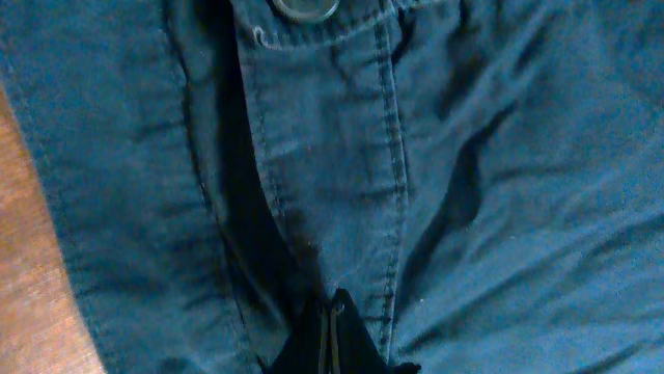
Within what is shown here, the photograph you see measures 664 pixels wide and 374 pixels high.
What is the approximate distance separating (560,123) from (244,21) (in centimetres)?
10.7

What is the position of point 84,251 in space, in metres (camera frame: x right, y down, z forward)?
(-0.068, 0.018, 0.092)

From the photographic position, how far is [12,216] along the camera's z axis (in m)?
0.087

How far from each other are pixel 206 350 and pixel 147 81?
0.078 meters

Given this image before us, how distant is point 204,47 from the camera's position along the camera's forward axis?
0.291 feet

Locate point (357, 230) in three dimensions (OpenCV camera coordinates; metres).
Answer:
(0.007, 0.013, 0.101)

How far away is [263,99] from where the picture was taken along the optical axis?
9.4cm

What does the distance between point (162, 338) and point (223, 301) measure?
0.067 feet

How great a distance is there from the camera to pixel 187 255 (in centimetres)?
9.6

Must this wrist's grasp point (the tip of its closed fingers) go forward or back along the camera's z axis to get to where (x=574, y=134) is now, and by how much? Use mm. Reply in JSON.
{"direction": "forward", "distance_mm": 20}

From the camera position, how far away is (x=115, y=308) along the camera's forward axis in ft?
0.307

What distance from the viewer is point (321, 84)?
0.320ft

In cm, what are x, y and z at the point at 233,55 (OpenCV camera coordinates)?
(-2.7, -3.5, 9.0)

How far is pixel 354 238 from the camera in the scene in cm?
10.1

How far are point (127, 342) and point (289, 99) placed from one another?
3.30 inches

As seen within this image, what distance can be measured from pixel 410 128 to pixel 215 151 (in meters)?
0.058

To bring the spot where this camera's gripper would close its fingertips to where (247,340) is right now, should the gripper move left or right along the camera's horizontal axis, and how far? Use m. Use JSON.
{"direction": "left", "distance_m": 0.025}

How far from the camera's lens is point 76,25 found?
81 mm

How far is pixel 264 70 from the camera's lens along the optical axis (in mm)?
93

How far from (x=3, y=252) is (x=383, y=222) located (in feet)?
0.338

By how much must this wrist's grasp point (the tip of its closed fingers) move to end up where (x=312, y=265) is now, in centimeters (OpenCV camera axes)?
(-0.5, -1.1, 0.4)

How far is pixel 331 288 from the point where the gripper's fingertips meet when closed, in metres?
0.006
